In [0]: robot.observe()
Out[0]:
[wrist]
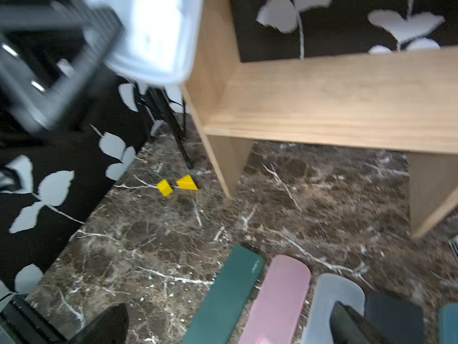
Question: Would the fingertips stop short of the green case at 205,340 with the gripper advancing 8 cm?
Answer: Yes.

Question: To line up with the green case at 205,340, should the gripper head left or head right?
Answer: left

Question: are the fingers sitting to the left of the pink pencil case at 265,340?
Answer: Yes.

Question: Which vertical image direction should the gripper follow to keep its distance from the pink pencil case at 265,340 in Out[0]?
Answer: up

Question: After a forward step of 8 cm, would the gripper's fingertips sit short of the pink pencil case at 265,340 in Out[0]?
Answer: Yes.

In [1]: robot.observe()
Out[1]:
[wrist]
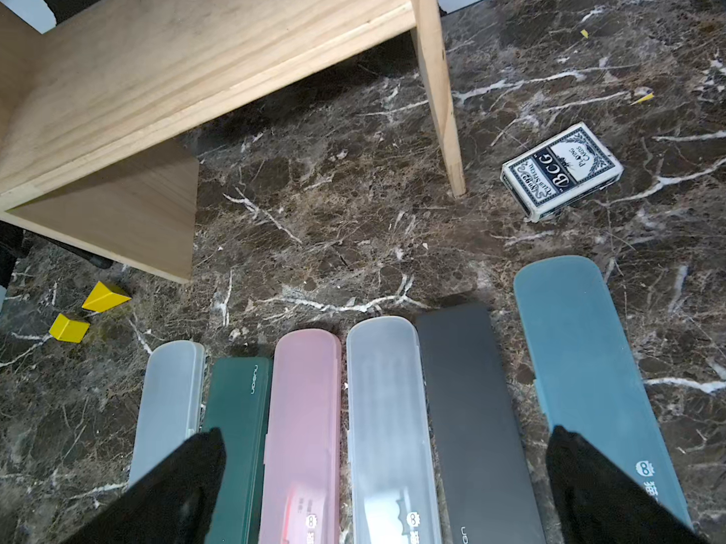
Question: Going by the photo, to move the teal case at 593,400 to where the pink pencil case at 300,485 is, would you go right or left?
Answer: left

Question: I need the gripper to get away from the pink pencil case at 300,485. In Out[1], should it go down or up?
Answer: up

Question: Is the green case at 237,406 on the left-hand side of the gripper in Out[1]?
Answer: Yes.

